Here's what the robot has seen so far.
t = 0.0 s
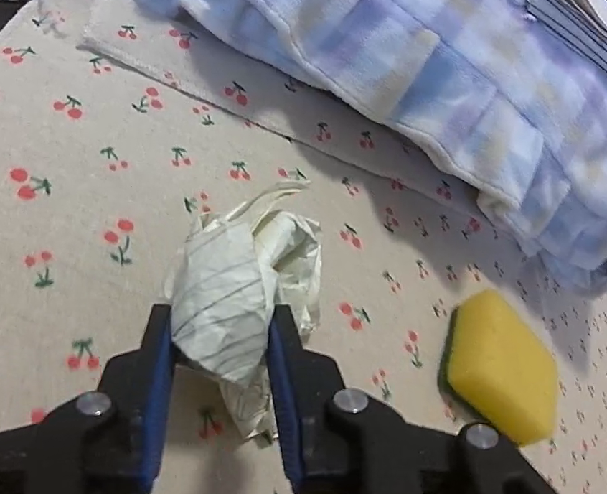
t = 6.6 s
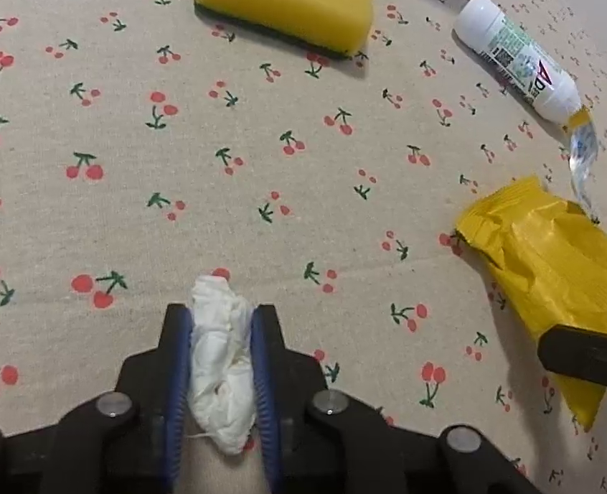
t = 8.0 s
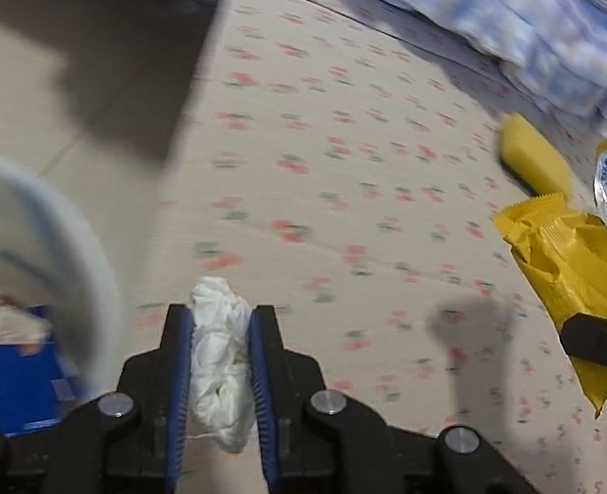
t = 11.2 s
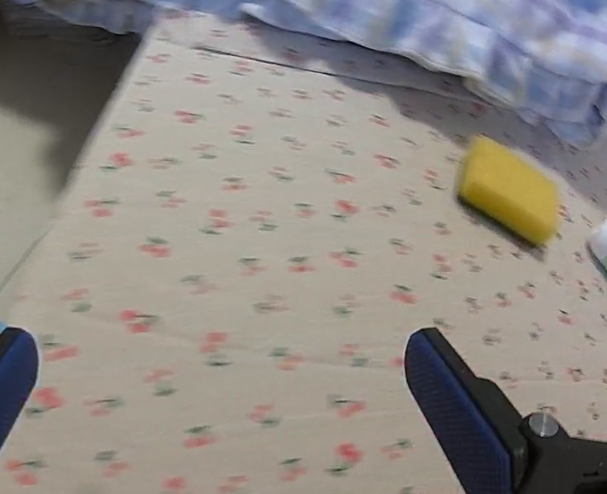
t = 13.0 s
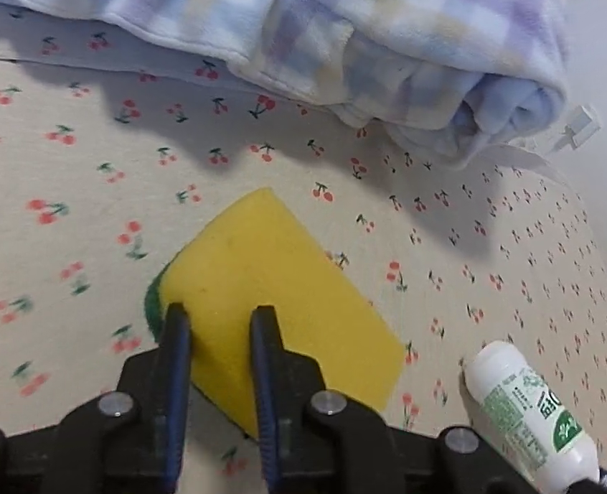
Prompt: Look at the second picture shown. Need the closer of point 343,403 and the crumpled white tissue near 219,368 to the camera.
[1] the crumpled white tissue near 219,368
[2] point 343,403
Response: [2]

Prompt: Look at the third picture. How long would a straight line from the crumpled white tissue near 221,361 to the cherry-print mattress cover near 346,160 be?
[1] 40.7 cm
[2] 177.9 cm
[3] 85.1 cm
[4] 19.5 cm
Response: [4]

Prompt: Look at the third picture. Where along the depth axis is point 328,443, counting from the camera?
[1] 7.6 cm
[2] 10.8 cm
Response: [1]

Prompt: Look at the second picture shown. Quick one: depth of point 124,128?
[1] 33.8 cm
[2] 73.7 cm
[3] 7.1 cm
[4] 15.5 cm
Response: [4]

